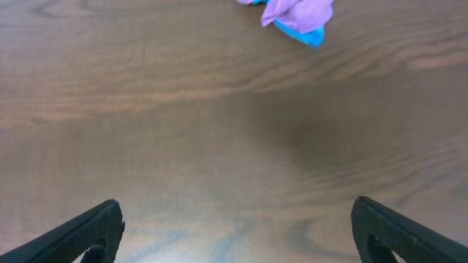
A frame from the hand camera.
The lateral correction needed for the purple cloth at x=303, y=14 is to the right.
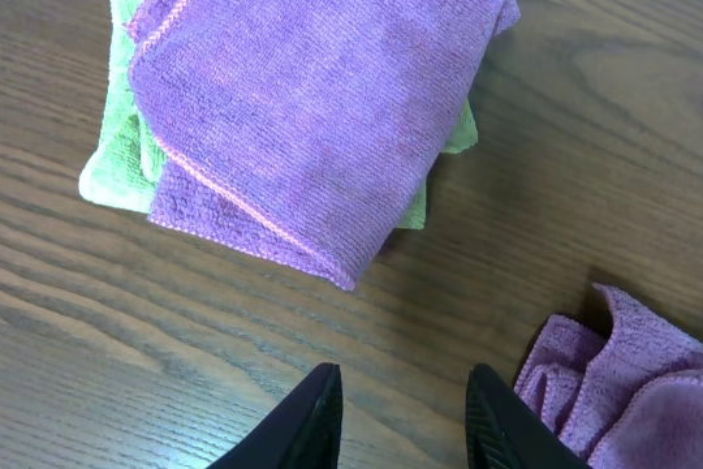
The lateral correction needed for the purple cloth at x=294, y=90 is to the left.
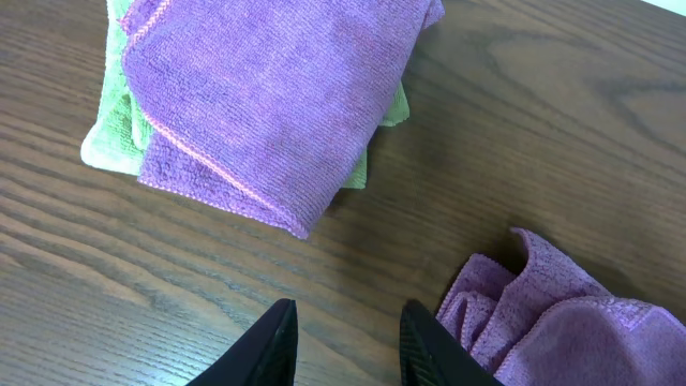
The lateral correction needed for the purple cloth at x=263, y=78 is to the left.
